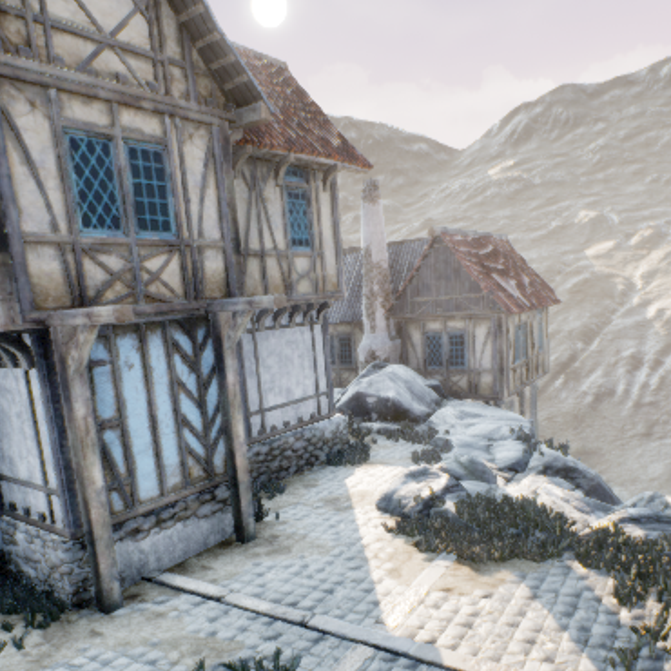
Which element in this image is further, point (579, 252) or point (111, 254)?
point (579, 252)

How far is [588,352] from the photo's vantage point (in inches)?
1858

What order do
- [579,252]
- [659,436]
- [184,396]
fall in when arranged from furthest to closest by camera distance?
[579,252], [659,436], [184,396]

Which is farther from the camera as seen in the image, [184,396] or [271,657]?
[184,396]

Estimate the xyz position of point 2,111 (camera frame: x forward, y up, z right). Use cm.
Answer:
(726, 259, -394)

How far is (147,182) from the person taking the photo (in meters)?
8.81

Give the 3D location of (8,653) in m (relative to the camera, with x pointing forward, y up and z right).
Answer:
(6.75, -3.97, -4.07)

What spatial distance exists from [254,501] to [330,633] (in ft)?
16.1

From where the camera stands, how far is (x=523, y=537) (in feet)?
27.7

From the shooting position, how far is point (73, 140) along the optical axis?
795cm

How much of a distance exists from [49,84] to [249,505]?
6651 millimetres

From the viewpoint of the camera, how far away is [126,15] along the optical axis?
8719 mm

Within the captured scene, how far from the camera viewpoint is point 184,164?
30.5ft

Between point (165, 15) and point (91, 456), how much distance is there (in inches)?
258

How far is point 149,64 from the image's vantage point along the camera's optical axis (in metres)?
8.98

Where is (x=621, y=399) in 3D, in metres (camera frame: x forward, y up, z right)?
(41.48, -4.84, 20.51)

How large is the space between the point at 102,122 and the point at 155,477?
16.8 feet

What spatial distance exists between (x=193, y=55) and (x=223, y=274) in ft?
10.9

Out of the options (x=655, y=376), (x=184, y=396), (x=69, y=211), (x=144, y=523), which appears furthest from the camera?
(x=655, y=376)

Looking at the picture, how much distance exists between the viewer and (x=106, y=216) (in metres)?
8.24

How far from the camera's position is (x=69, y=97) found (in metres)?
7.95

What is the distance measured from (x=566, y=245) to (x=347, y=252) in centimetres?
5392

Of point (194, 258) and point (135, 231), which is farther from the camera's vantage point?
point (194, 258)
